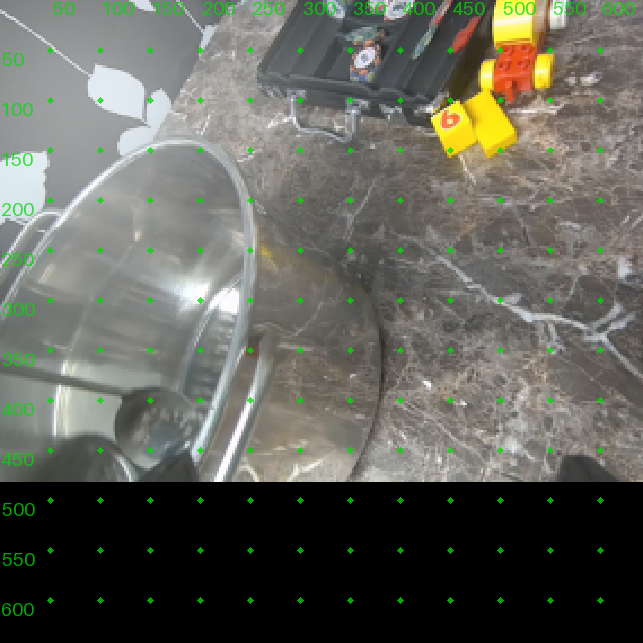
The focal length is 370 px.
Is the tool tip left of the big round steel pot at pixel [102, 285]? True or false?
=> False.
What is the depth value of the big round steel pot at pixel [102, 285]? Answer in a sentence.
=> It's about 12.6 inches away.
